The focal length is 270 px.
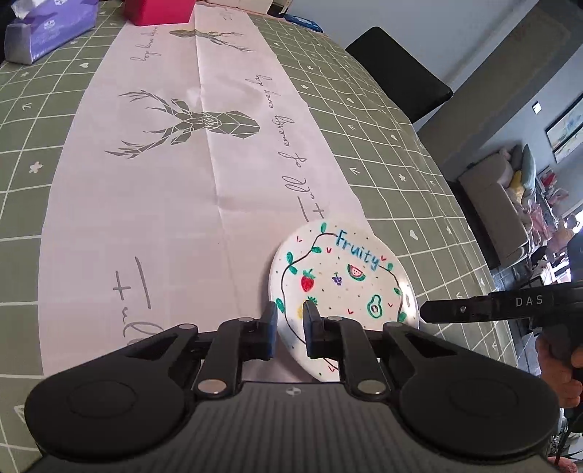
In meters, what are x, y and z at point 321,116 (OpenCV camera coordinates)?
(0.042, -0.183, 0.362)

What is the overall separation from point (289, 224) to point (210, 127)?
133 millimetres

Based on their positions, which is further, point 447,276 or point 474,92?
point 474,92

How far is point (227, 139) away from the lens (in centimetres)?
25.5

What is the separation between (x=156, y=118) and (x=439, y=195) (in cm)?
43.9

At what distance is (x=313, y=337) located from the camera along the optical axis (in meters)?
0.104

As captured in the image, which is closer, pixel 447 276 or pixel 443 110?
pixel 447 276

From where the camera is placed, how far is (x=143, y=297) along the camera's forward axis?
0.153 m

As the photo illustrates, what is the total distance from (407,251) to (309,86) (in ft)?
1.037

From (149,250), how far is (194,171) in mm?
84

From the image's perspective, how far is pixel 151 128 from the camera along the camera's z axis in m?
0.220

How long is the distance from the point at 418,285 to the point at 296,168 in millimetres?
184

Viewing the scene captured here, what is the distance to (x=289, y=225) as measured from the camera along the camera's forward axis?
0.772 ft

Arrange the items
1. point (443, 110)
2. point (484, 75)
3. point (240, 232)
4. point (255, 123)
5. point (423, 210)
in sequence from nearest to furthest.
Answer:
point (240, 232) → point (255, 123) → point (423, 210) → point (484, 75) → point (443, 110)

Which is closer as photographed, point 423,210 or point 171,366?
point 171,366

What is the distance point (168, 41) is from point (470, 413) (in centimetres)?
51.7

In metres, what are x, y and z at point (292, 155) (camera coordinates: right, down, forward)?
(0.000, -0.095, 0.286)

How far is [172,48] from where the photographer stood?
0.308 metres

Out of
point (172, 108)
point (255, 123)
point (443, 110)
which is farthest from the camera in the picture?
point (443, 110)

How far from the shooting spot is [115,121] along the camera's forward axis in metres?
0.205

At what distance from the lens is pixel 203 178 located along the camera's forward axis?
21.9 centimetres

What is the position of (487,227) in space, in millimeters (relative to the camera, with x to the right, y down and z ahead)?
(1822, -145, 2065)

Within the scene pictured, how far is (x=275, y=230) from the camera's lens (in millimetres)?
226
